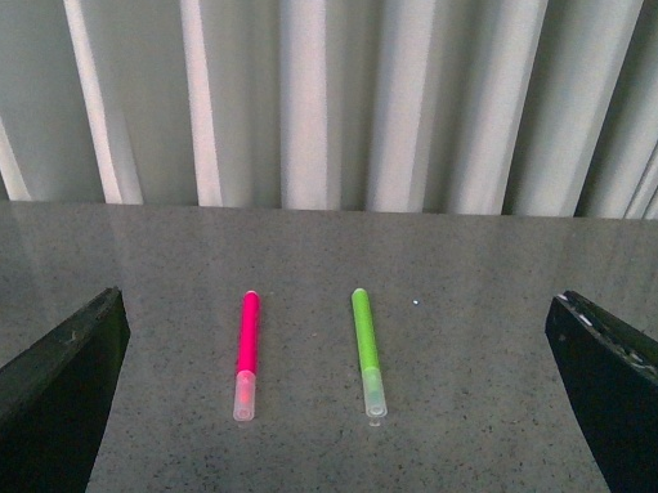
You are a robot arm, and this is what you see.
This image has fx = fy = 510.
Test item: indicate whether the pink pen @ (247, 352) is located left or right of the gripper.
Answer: left
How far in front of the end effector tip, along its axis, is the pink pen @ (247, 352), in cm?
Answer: 22.8 centimeters
